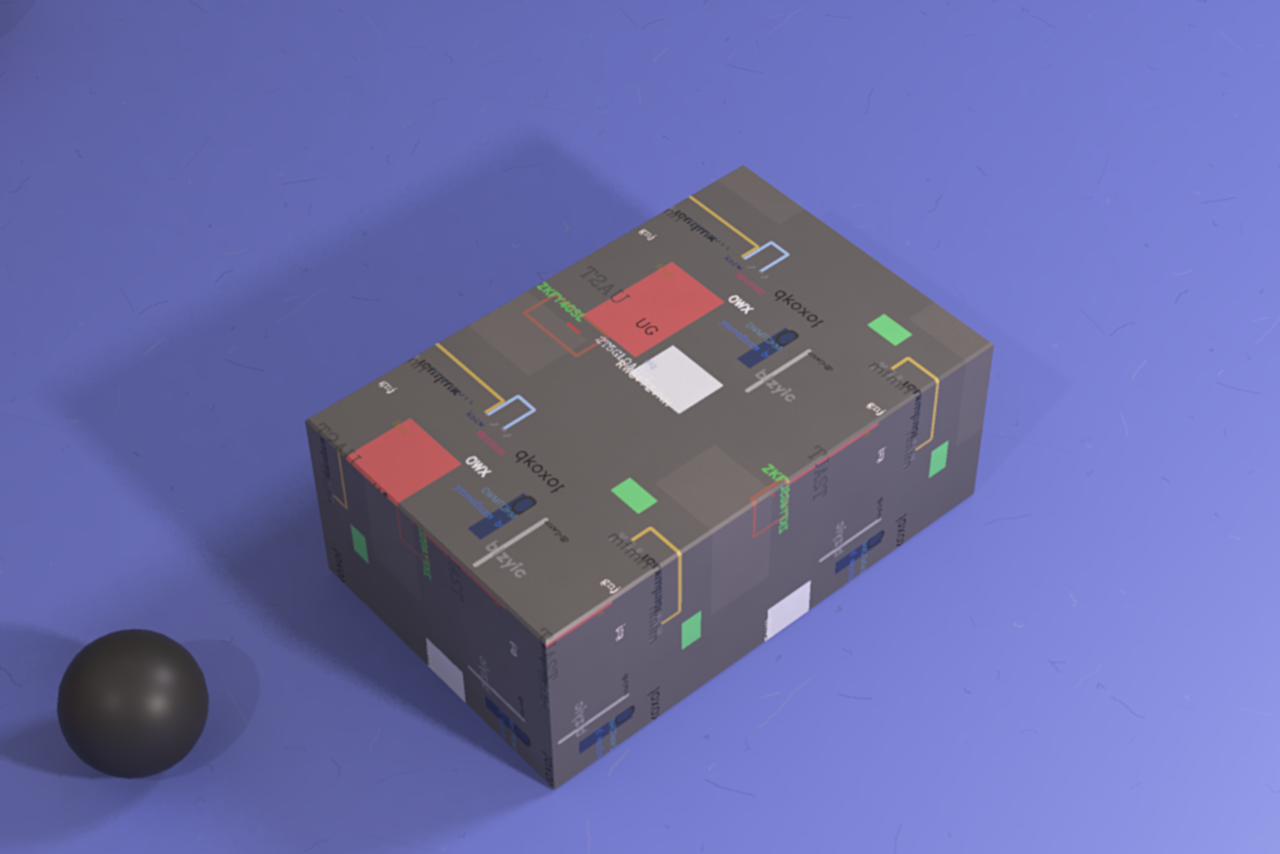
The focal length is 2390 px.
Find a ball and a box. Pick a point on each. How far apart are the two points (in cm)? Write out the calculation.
Ball: at (132, 703), depth ≈ 62.1 cm
Box: at (648, 465), depth ≈ 63.8 cm
Difference in the image plane ≈ 14.7 cm
Depth difference = 63.8 - 62.1 = 1.7 cm
Total distance = √(difference in the image plane² + depth difference²) = √(14.7² + 1.7²) = 14.8 cm
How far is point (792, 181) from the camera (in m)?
0.81
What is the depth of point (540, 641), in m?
0.60
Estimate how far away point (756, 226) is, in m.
0.70
